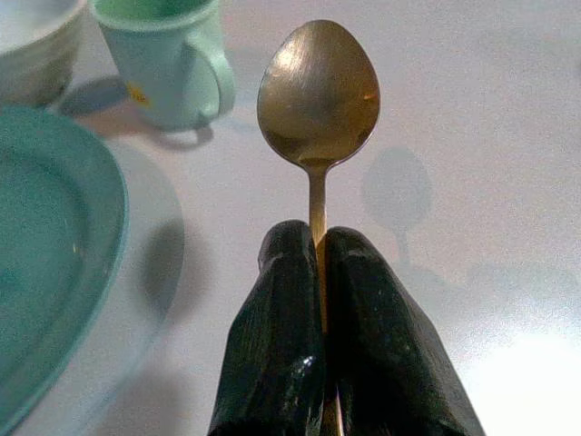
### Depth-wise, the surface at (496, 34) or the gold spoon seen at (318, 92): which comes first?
The gold spoon seen at (318, 92) is closest.

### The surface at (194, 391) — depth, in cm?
Somewhere near 15.8 centimeters.

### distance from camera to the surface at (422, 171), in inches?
Somewhere near 9.1 inches.

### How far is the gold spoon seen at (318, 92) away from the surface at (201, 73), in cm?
roughly 14.1 centimeters

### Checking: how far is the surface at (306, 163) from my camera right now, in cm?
Maybe 12.2 centimeters.

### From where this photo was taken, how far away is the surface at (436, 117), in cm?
Depth: 26.3 centimeters.

